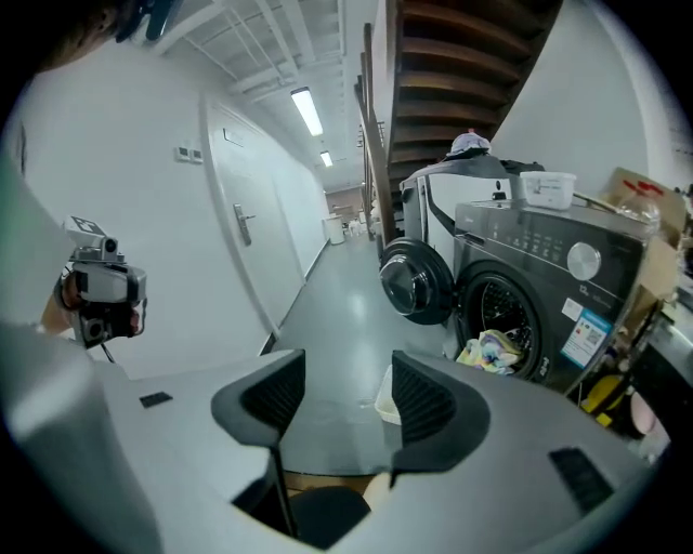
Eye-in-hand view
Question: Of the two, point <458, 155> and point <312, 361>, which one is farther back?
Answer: point <312, 361>

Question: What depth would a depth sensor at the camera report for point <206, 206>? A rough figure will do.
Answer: 77 cm

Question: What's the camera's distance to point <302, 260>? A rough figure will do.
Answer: 235 cm

